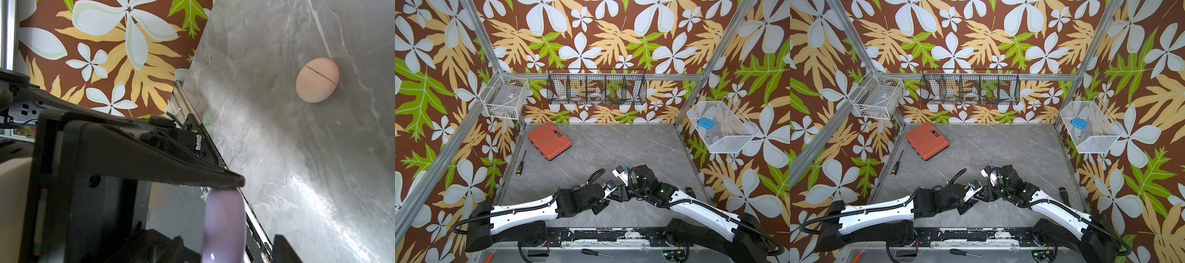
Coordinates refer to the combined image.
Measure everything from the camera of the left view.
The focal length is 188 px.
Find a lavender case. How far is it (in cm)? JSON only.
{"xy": [222, 234], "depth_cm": 8.7}
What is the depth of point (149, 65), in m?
0.605
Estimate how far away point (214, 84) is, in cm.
45.3
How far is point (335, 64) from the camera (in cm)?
21.4
